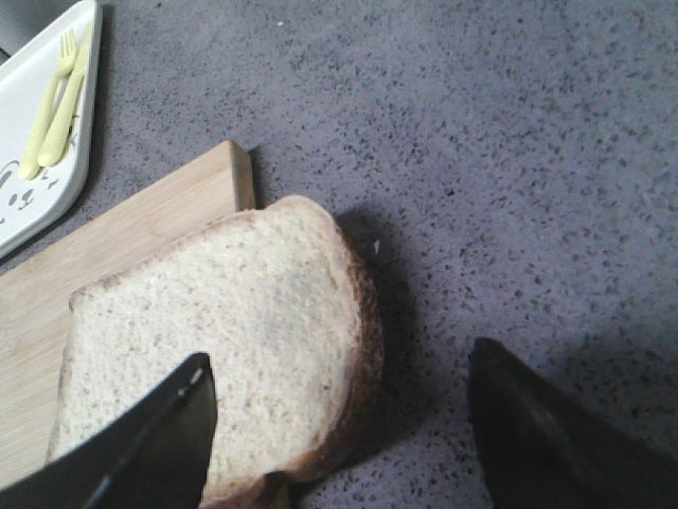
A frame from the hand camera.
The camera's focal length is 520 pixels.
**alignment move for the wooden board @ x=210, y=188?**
6.5 centimetres to the left / 0.7 centimetres up.

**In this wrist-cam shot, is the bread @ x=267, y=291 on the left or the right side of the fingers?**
Left.

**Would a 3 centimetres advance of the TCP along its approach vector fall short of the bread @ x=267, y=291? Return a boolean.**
True

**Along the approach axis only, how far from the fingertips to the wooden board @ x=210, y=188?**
14.7 centimetres.

